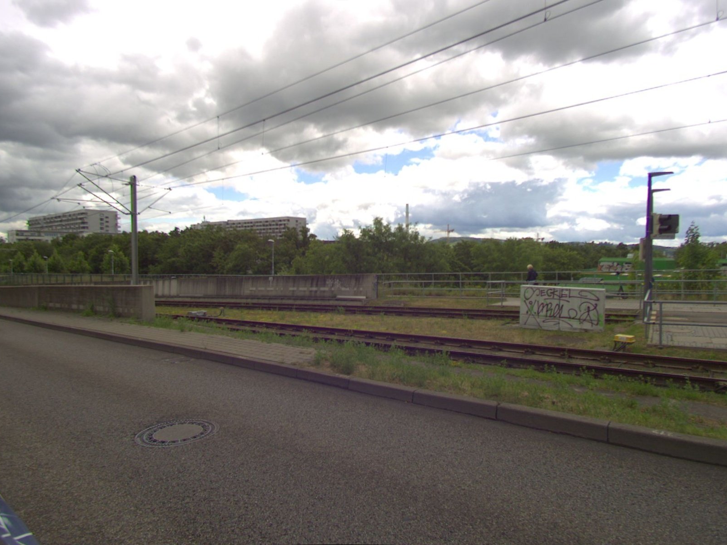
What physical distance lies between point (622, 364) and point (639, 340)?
1764mm

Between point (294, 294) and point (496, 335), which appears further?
point (294, 294)

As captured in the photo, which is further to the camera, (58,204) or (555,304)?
(58,204)

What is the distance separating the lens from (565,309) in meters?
13.3

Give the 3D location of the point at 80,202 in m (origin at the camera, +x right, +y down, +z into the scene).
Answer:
(-15.15, -3.64, 23.64)

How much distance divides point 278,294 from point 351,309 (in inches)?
272

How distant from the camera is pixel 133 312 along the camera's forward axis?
14.0 m

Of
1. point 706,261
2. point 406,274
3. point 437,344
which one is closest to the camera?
point 437,344

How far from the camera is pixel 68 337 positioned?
39.1 feet

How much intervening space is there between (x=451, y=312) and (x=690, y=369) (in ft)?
34.1

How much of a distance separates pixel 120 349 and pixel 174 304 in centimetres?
2171

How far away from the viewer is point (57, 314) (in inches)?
696

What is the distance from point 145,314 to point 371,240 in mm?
21131

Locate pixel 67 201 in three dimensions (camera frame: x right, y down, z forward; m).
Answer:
(-15.52, -3.60, 23.11)

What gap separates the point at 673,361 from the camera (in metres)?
8.71

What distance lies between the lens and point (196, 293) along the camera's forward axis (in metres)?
31.9

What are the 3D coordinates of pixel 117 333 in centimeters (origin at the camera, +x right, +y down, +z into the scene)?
(-625, 149, 1126)

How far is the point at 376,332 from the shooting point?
1421 cm

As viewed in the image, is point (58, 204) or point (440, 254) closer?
point (58, 204)

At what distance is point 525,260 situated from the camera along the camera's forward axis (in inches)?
1173

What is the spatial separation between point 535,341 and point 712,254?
16855 mm

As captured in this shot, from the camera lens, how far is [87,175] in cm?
2383

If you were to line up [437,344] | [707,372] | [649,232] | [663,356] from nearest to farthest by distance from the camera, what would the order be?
[707,372] < [663,356] < [437,344] < [649,232]
